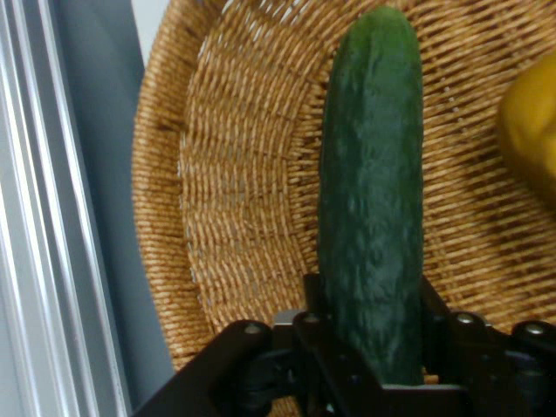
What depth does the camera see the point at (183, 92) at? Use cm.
23.2cm
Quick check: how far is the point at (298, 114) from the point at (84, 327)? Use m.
0.230m
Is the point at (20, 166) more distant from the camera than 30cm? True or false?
true
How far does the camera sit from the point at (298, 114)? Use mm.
250mm
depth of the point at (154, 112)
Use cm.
22.5cm
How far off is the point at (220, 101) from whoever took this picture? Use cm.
23.9cm
